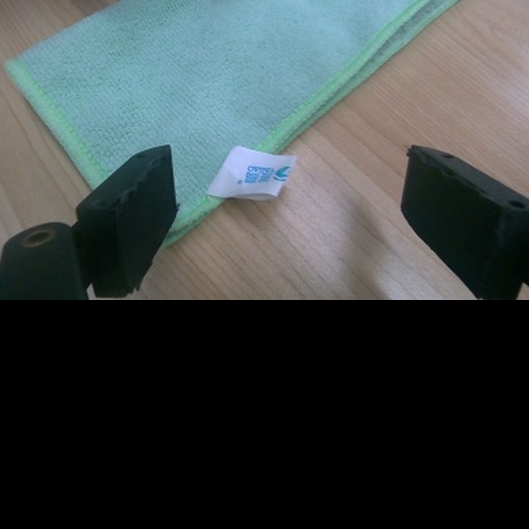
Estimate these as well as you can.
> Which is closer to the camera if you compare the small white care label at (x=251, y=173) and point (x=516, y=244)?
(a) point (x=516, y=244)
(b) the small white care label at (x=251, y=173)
(a)
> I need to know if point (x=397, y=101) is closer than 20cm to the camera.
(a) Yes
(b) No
(a)
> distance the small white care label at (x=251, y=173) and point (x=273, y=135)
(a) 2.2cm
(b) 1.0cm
(a)
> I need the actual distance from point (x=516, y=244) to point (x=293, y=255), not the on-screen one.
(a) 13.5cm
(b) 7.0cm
(b)
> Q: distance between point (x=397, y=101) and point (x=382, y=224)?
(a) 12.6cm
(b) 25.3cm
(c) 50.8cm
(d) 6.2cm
(d)
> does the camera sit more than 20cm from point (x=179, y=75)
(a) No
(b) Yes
(a)
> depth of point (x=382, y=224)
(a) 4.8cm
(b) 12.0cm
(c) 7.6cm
(b)
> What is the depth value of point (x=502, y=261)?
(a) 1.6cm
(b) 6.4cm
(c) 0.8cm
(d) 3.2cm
(b)
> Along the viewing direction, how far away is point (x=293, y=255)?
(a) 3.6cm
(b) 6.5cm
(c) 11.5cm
(c)
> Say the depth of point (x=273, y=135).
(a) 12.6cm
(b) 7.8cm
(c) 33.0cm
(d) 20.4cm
(a)
